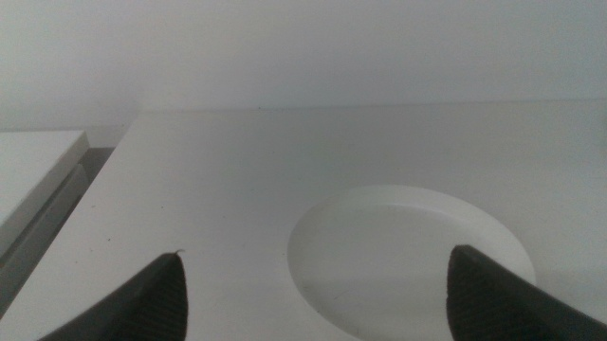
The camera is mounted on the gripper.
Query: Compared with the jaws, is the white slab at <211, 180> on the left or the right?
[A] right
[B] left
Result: [B]
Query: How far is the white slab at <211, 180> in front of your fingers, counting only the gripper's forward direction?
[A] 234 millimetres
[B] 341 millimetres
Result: [B]
